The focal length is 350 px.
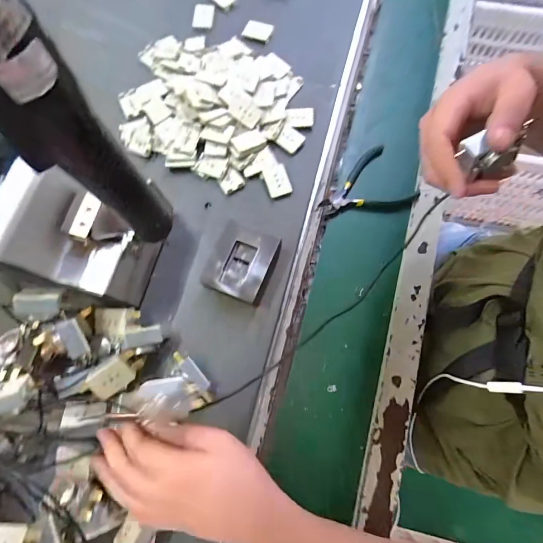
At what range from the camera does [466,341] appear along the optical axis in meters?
0.392

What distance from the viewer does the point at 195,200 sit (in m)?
0.431

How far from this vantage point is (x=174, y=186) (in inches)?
16.95

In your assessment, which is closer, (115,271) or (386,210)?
(115,271)

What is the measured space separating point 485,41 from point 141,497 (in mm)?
1038

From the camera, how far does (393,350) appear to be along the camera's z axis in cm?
40.6

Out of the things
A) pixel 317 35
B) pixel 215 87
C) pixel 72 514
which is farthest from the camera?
pixel 317 35

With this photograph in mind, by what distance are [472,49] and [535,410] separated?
2.787 ft

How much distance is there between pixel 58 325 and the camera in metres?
0.336

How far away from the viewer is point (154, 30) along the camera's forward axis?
0.499m

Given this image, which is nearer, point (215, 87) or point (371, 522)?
point (371, 522)

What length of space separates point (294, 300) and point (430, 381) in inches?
7.41

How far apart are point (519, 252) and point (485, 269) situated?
3.7 cm

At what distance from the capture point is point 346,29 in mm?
617

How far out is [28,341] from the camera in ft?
1.138

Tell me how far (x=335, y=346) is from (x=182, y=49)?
0.430 meters

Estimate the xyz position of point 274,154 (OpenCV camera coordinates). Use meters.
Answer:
(0.003, -0.144, 0.430)

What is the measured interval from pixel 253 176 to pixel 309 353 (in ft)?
0.736

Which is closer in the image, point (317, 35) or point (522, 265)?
point (522, 265)

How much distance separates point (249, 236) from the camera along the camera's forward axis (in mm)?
392

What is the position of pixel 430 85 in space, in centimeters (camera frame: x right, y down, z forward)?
(23.2, -27.1, 50.9)

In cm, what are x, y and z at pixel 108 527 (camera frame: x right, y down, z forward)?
(-14.7, 23.0, 31.4)

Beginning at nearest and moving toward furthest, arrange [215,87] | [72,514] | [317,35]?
[72,514], [215,87], [317,35]
